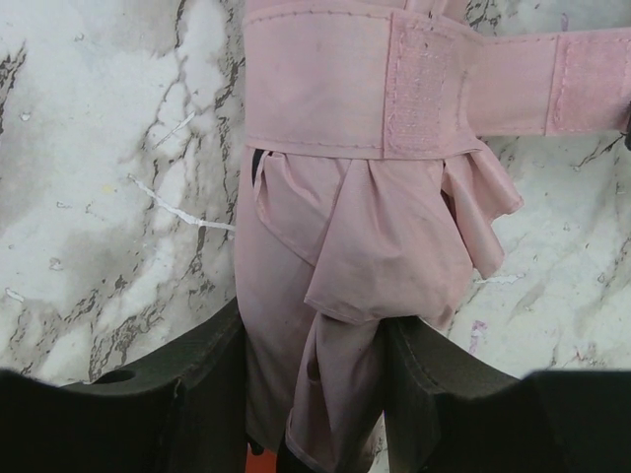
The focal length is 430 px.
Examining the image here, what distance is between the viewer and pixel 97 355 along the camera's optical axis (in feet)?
0.504

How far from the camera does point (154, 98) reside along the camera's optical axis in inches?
5.56

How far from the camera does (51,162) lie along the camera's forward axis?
0.467 feet

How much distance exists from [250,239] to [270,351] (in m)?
0.029

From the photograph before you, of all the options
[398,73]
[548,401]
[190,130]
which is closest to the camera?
[548,401]

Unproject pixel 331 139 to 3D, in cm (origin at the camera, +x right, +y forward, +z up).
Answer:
(0.3, 8.9, 2.0)

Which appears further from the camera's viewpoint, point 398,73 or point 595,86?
point 595,86

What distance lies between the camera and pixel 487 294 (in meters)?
0.161

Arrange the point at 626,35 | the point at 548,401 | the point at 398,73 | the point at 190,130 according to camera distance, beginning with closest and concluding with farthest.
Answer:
1. the point at 548,401
2. the point at 398,73
3. the point at 626,35
4. the point at 190,130

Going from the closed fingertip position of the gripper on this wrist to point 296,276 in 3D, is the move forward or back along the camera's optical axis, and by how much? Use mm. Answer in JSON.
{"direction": "back", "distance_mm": 50}

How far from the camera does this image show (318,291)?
0.304 ft

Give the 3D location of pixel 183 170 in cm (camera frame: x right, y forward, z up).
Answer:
(-4.4, 14.5, 2.2)

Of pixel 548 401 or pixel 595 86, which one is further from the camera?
pixel 595 86

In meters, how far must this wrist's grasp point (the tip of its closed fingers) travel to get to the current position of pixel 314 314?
0.049

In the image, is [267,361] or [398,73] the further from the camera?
[267,361]

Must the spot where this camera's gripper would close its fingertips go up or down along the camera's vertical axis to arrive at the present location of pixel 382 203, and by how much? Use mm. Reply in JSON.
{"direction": "up", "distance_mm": 28}

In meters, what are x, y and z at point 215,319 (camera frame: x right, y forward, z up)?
(-0.026, 0.111, -0.021)

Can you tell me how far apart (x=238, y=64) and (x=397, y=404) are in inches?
4.55

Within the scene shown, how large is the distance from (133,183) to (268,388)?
0.082 meters

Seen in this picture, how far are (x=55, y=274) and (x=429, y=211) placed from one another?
0.126 meters

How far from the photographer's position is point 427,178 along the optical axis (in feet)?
0.316

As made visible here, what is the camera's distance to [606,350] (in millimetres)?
169

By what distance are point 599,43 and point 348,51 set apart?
7.7cm

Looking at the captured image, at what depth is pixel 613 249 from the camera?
162mm

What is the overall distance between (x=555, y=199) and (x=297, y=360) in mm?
117

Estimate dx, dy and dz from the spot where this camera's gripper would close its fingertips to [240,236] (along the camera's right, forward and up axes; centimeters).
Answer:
(-1.9, -4.5, 2.1)

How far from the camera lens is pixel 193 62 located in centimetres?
14.0
